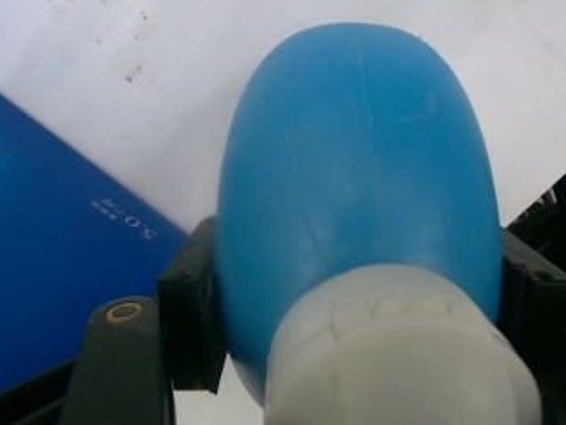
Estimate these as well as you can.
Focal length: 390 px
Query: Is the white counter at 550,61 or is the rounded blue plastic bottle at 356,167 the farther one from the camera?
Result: The white counter.
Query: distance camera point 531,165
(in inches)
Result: 8.5 in.
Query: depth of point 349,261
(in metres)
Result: 0.074 m.
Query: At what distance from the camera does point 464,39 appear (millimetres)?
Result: 192 mm.
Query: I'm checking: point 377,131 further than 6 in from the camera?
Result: No.
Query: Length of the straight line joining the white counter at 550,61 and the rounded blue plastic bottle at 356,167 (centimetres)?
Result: 18.7 cm.
